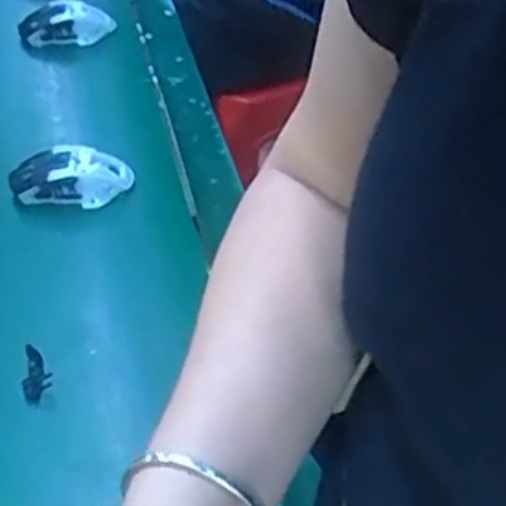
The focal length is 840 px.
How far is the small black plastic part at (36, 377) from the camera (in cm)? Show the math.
Edge pixels: (36, 348), (31, 404)
Actual span: about 4.4 cm
Apparent span = sqrt((36 - 31)^2 + (404 - 348)^2) = 56 px
Distance from the camera = focal length * actual span / apparent span = 840 * 4.4 / 56 = 66.0 cm
